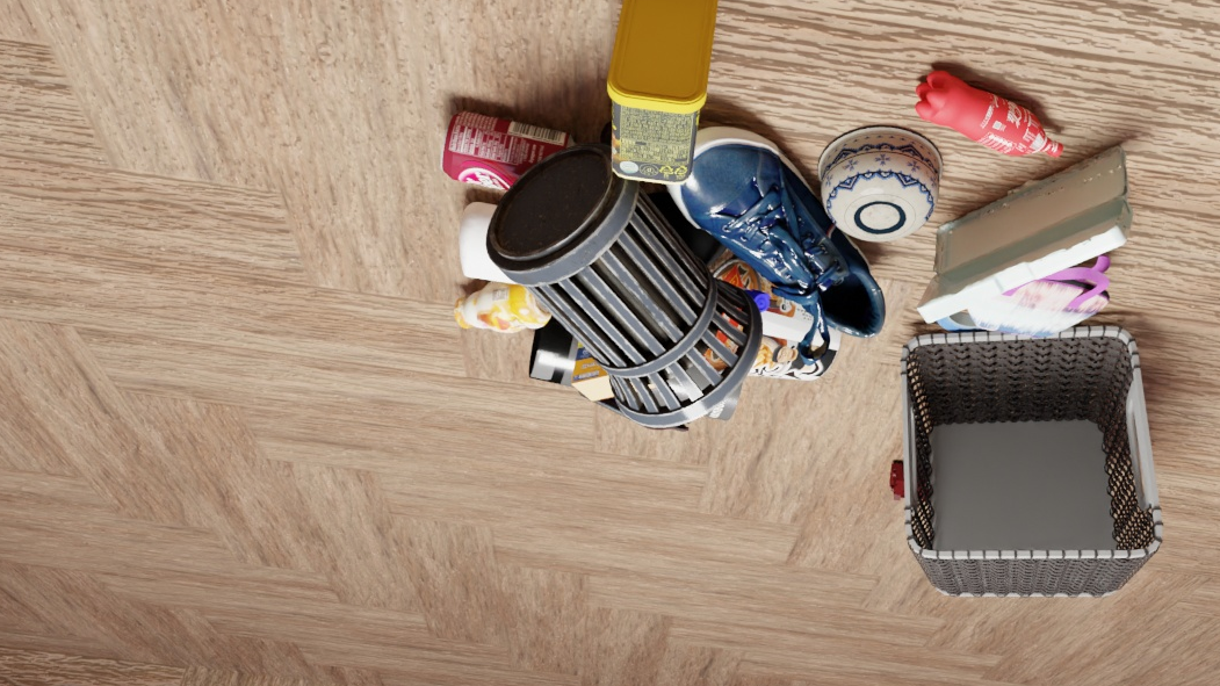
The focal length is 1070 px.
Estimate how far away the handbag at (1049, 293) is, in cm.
101.2
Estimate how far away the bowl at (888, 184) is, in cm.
97.5
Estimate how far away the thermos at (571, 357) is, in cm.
123.5
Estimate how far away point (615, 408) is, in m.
1.284
